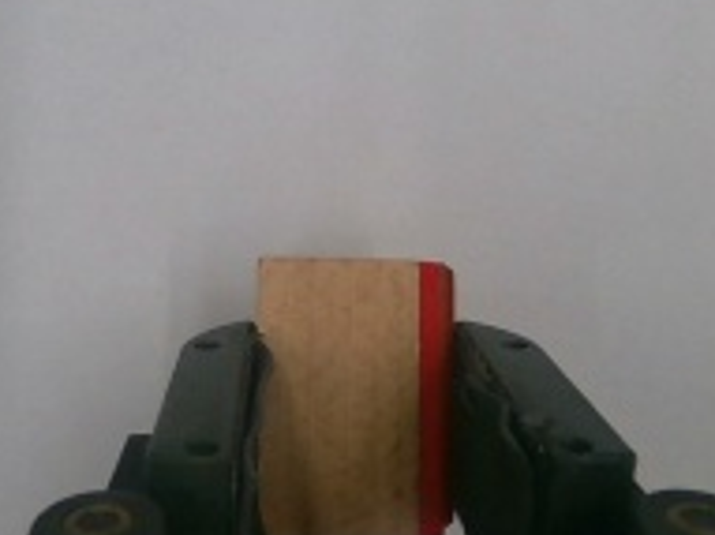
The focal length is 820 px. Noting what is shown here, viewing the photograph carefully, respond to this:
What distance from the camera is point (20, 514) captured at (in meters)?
0.12

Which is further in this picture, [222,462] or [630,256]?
[630,256]

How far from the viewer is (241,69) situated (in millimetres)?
133

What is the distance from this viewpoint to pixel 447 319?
94mm

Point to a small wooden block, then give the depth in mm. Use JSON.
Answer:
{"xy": [353, 398], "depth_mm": 91}

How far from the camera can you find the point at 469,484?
88 mm

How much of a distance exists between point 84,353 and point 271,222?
3.6 cm

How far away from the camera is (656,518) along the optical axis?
0.225ft

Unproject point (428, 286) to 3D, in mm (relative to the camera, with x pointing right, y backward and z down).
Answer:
(8, -93, 2)

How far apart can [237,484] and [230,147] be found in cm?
7.3

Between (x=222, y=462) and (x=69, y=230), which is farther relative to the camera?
(x=69, y=230)

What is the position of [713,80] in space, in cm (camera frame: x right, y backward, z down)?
(5.8, -14.3, -3.1)

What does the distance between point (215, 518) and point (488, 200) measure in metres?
0.08

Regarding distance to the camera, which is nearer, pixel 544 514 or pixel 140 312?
pixel 544 514

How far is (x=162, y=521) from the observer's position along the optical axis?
2.53 inches

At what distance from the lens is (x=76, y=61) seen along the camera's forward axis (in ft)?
0.42

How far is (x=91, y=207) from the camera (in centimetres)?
12.6
